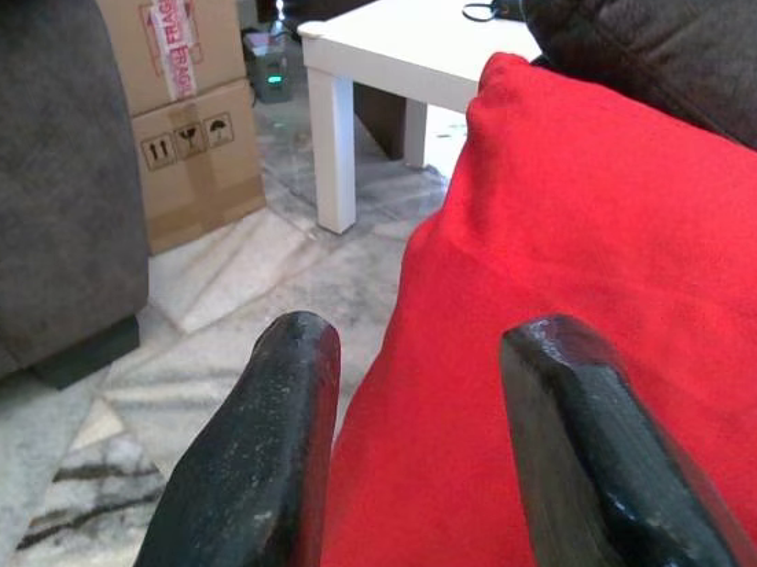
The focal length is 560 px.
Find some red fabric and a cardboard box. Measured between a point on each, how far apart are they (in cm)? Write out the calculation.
Red fabric: at (599, 210), depth ≈ 25.4 cm
Cardboard box: at (197, 144), depth ≈ 86.7 cm
Gap across the image ≈ 43.9 cm
Depth gap = 86.7 − 25.4 = 61.3 cm
Total distance = √(gap across the image² + depth gap²) = √(43.9² + 61.3²) = 75.4 cm
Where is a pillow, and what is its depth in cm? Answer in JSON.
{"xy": [715, 51], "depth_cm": 26.6}
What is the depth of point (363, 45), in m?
0.718
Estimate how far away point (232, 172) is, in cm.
93.7
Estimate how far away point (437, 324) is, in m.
0.293
